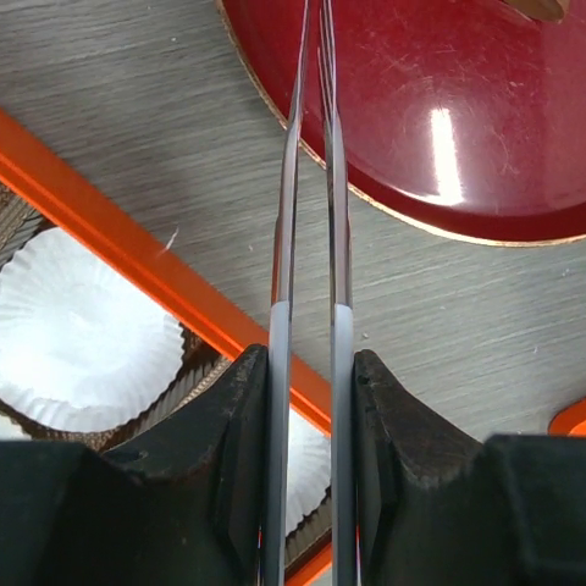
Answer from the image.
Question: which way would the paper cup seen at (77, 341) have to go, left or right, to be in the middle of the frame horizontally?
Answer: right

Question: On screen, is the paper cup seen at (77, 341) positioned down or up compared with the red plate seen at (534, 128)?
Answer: down

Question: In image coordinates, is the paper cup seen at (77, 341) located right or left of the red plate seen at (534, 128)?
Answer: left

